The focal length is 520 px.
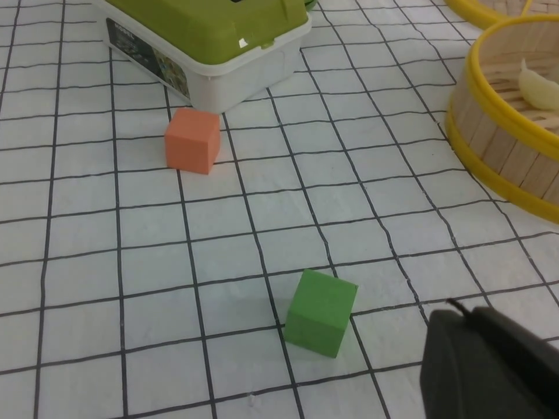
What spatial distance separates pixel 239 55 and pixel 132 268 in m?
0.205

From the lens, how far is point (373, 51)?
1.937ft

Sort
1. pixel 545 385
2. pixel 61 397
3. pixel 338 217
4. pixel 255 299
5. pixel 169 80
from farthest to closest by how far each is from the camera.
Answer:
pixel 169 80
pixel 338 217
pixel 255 299
pixel 61 397
pixel 545 385

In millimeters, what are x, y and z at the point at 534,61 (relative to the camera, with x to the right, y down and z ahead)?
(254, -148, 541)

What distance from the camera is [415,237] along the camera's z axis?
40.4cm

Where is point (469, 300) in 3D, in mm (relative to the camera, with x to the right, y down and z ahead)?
(131, 63, 369)

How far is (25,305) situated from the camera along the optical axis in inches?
12.98

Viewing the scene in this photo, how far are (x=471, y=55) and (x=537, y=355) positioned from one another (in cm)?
41.5

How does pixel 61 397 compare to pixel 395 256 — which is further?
pixel 395 256

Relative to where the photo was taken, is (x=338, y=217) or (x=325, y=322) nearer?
(x=325, y=322)

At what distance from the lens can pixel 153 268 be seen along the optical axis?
14.15 inches

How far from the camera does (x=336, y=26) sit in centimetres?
62.1

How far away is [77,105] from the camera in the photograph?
0.476 m

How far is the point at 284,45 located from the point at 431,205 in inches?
7.87

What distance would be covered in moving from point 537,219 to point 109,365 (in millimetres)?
340

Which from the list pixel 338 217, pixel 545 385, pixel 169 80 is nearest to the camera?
pixel 545 385

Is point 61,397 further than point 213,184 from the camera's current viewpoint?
No

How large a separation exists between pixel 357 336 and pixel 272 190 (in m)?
0.140

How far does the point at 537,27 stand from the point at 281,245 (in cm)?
35.0

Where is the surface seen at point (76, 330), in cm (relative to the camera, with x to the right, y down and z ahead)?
(-12.6, 7.5, 32.2)

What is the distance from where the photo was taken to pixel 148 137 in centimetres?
45.5

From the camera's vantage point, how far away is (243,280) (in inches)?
14.19

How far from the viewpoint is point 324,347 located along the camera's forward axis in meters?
0.322
